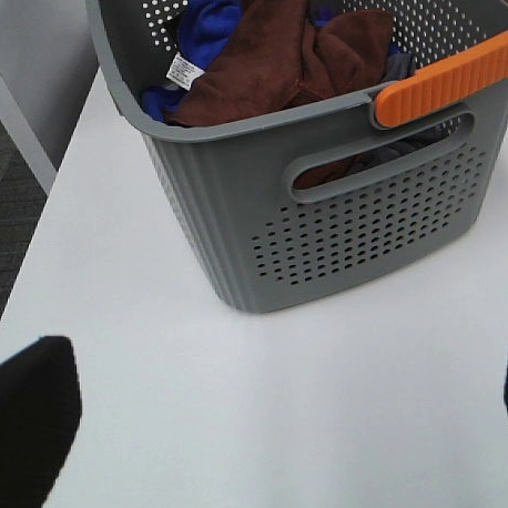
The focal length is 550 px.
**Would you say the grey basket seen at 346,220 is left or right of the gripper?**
Right

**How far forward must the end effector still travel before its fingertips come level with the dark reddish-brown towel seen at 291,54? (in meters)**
Approx. 0.408 m

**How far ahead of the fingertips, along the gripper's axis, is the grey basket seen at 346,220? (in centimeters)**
Approx. 23.4 cm

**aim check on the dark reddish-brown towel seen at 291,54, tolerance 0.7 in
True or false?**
False

